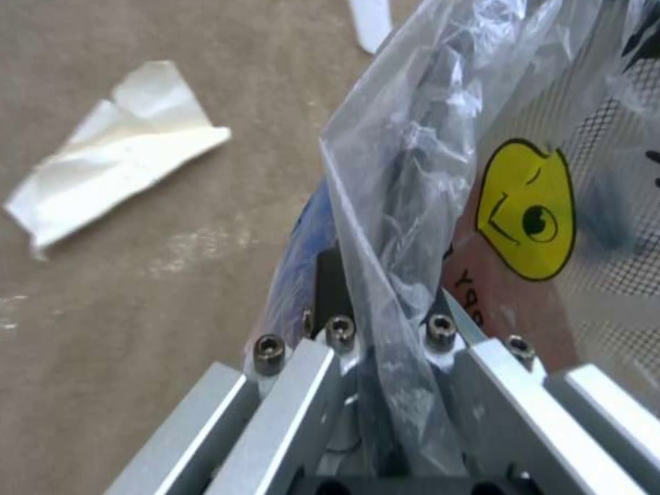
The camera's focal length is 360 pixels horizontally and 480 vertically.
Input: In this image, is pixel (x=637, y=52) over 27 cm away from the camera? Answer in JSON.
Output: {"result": false}
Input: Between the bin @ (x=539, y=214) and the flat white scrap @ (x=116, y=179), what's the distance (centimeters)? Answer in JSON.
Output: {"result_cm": 46.5}
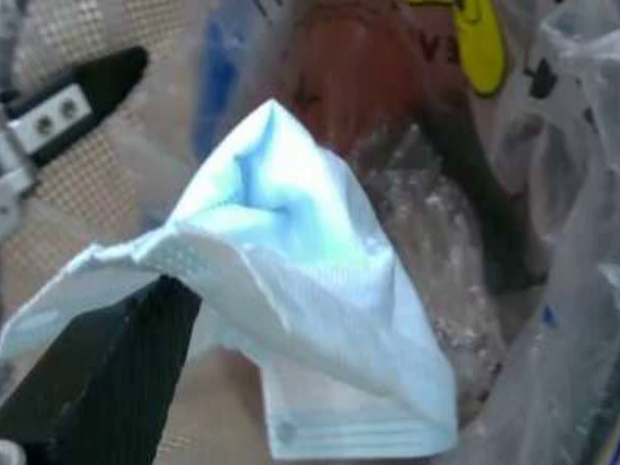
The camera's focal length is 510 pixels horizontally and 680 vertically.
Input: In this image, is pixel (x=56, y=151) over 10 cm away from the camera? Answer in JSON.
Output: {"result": true}
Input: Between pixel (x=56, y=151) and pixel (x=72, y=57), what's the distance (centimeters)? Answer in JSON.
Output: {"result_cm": 3.0}
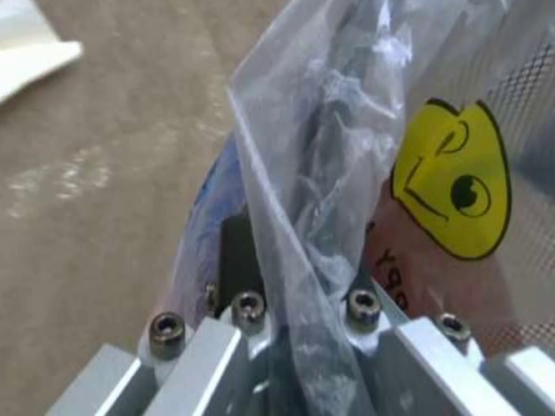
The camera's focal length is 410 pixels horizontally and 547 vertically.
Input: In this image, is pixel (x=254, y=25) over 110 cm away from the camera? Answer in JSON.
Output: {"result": false}
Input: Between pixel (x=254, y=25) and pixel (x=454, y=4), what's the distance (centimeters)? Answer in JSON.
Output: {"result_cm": 53.8}
